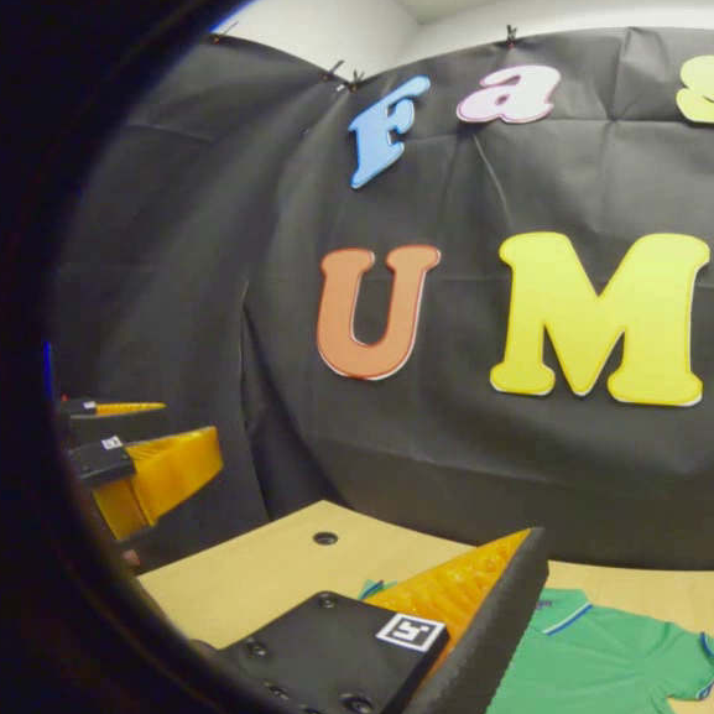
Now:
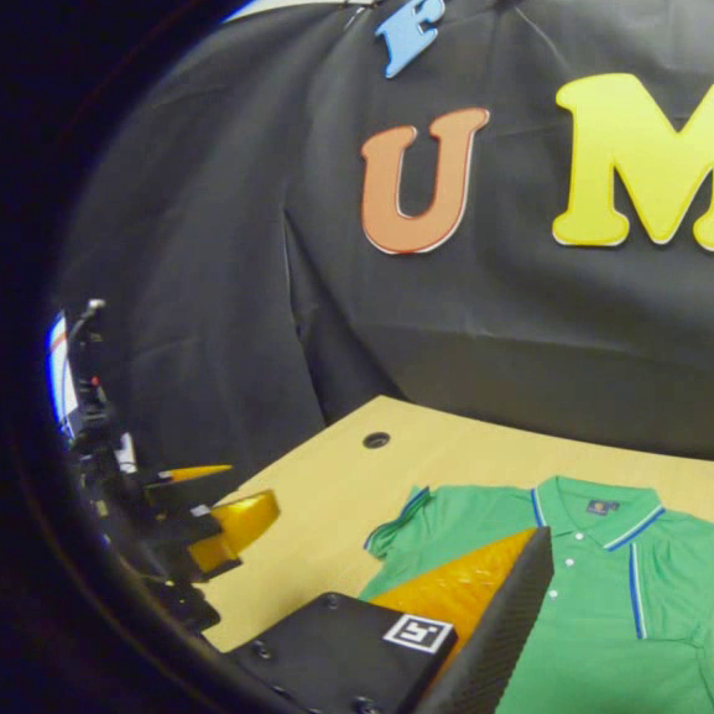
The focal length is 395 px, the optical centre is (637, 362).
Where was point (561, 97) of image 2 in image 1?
[503, 251]
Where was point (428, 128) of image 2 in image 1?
[385, 257]
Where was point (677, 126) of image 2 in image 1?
[598, 290]
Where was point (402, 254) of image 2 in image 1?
[353, 378]
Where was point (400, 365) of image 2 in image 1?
[346, 479]
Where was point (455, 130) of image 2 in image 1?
[409, 265]
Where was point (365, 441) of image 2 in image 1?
[314, 537]
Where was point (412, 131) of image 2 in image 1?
[371, 257]
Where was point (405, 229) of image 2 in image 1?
[357, 355]
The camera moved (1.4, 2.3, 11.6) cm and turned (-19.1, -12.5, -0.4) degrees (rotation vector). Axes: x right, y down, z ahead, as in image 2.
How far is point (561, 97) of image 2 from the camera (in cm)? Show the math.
In image 1: (503, 251)
Lens distortion: too large to triangulate
Depth ≈ 45.7 cm
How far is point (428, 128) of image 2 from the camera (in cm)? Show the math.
In image 1: (385, 257)
Lens distortion: too large to triangulate
Depth ≈ 50.4 cm
